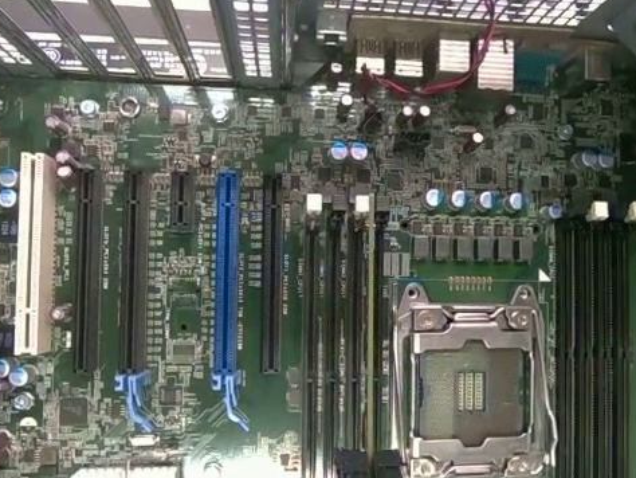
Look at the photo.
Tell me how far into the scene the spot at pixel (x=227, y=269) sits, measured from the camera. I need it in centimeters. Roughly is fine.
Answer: Its depth is about 24 cm.
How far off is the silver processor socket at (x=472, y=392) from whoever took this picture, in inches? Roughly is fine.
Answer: 10 in or so.
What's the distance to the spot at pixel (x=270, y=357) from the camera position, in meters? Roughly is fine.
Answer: 0.24 m or so.
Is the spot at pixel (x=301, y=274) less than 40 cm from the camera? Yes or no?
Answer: Yes
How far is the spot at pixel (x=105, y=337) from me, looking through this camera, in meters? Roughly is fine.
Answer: 0.24 m or so.
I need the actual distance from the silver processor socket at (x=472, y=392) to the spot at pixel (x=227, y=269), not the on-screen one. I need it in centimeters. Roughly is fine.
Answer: Roughly 13 cm.
